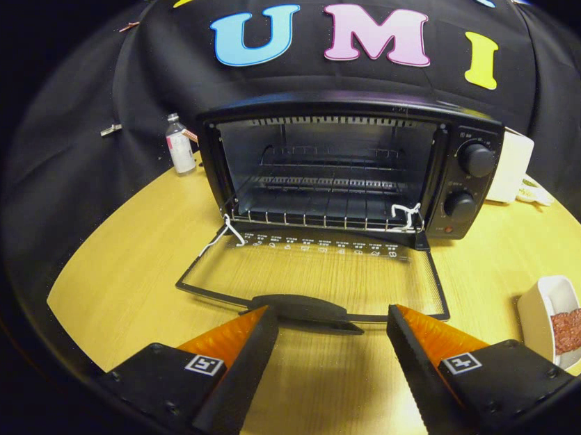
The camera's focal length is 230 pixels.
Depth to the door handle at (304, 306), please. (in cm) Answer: 18.4 cm
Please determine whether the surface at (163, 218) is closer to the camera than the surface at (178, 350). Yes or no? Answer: no
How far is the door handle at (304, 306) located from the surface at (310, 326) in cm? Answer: 2.8 cm
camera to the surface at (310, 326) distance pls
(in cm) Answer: 19.0 cm
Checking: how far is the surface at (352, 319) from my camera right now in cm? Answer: 17.3 cm
